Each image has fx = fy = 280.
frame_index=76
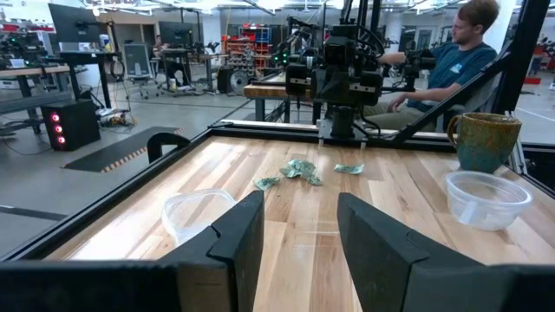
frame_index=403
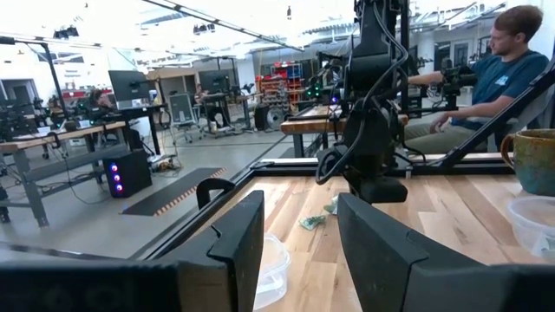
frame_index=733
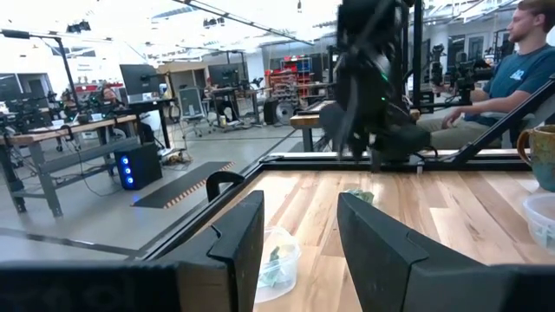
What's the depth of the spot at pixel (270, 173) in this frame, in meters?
0.8 m.
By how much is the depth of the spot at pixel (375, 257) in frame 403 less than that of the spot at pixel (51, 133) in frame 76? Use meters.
2.9 m.
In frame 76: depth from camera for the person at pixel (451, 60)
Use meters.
1.6 m.
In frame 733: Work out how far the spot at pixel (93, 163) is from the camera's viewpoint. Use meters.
3.7 m.
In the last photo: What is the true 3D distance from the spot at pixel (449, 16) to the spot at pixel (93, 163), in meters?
5.8 m.
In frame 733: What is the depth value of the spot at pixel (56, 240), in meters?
2.3 m.
